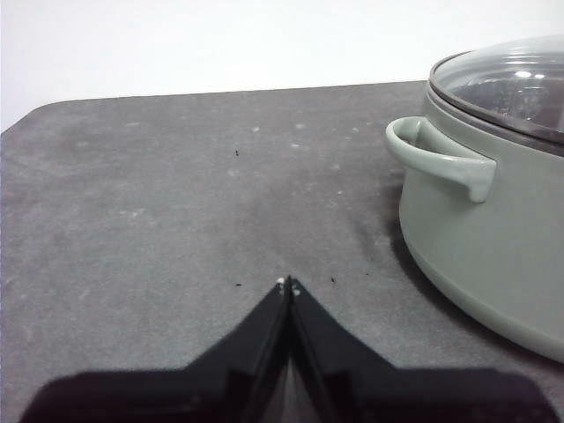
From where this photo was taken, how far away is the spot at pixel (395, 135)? The camera is 238 millimetres from the spot at pixel (395, 135).
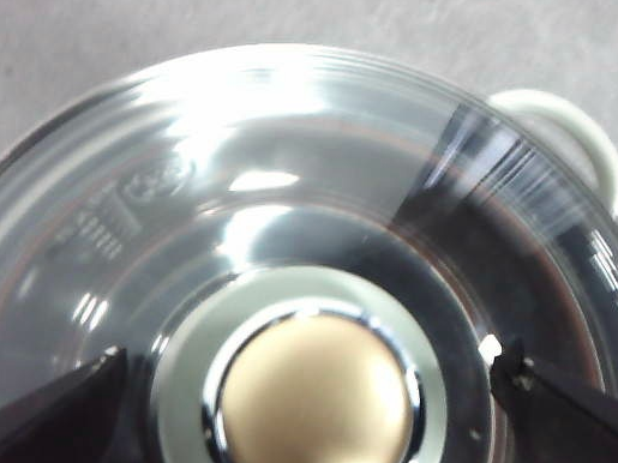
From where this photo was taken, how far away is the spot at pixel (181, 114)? The camera is 180 millimetres from the spot at pixel (181, 114).
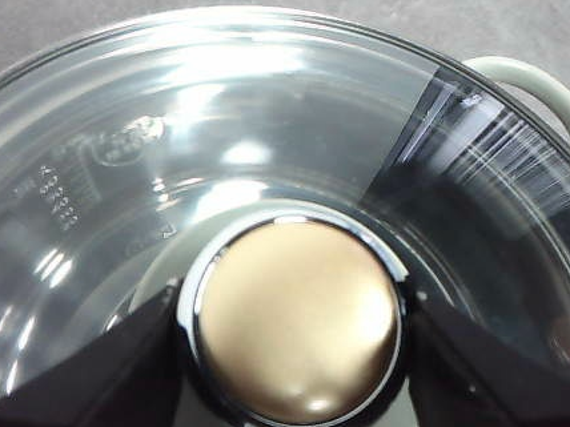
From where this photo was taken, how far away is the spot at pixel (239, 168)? The camera is 198 millimetres from the spot at pixel (239, 168).
